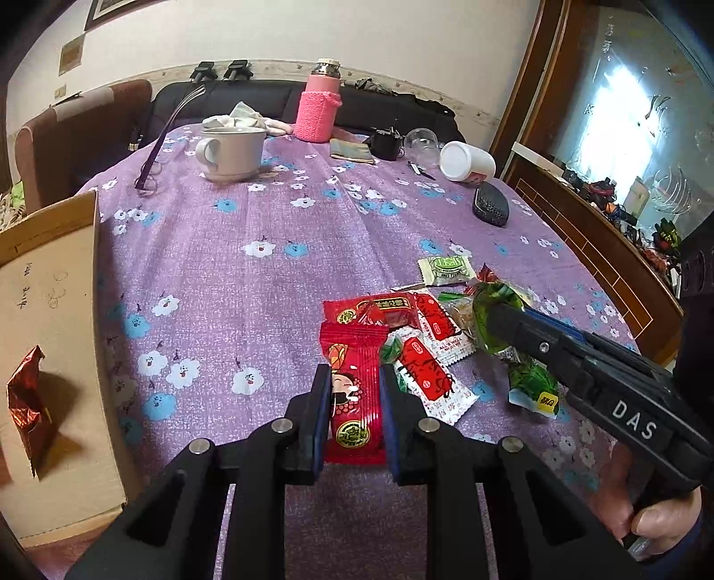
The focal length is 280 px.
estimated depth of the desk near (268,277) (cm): 20.1
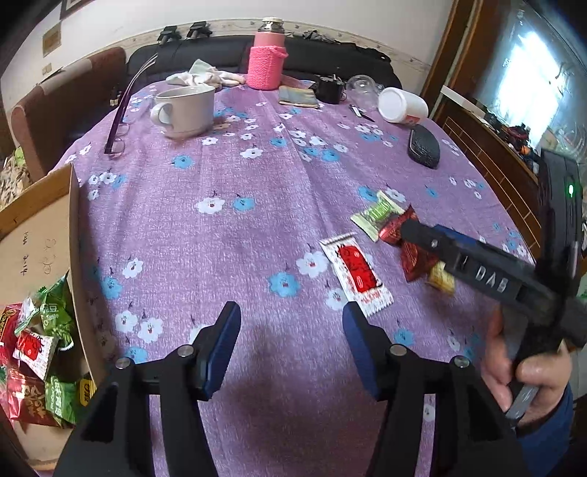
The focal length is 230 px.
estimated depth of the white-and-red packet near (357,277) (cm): 17.5
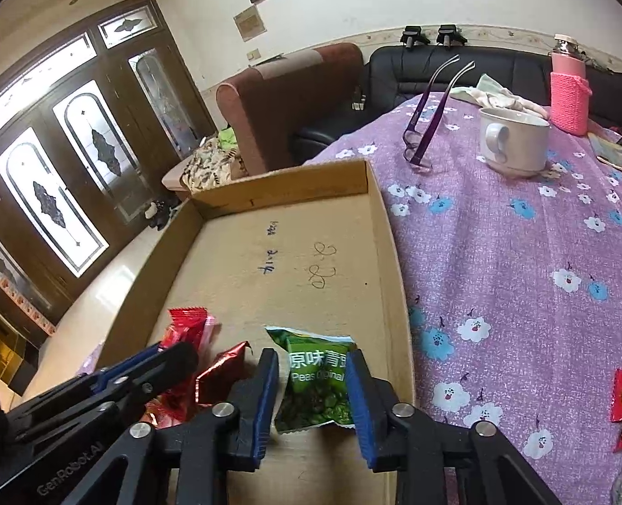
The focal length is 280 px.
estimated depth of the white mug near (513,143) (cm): 20.8
